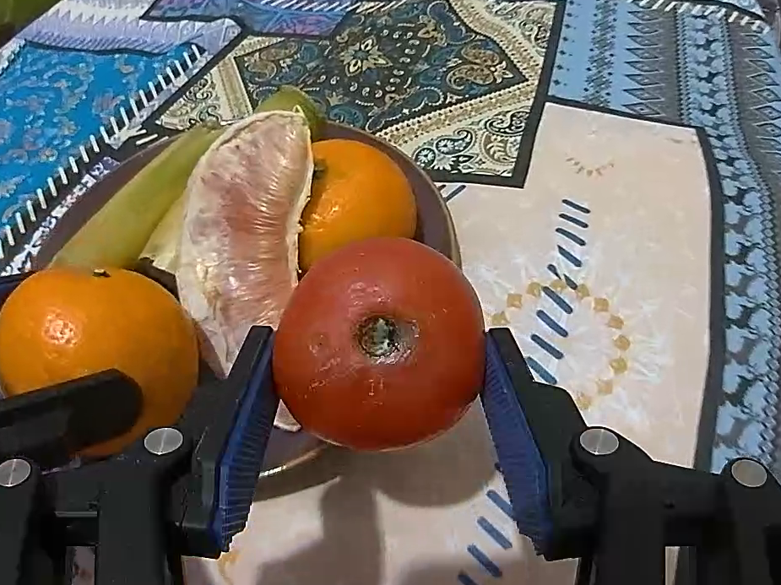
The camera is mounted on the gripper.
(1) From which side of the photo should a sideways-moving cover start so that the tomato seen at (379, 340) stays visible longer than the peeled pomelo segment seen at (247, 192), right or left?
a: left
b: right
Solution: a: left
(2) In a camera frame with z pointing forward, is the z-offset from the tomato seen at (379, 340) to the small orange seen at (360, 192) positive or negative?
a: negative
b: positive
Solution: b: positive
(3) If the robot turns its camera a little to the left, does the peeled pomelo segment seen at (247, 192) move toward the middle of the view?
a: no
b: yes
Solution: b: yes
